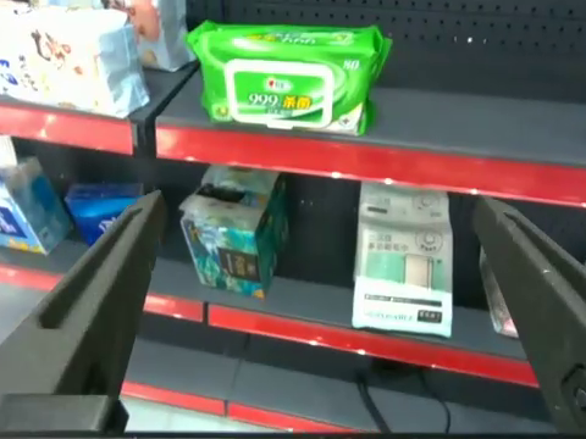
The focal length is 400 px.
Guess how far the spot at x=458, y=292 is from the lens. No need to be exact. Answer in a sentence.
In camera coordinates, the spot at x=458, y=292 has a depth of 31 in.
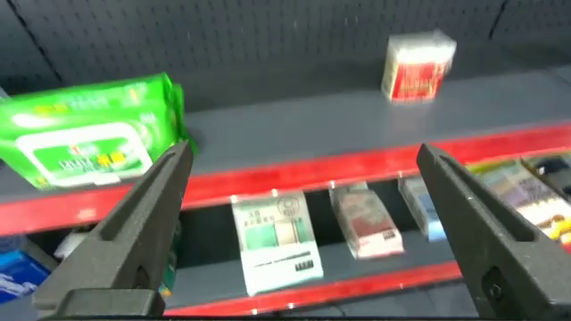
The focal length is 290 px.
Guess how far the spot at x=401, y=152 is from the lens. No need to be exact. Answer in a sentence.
In camera coordinates, the spot at x=401, y=152 has a depth of 15 in.
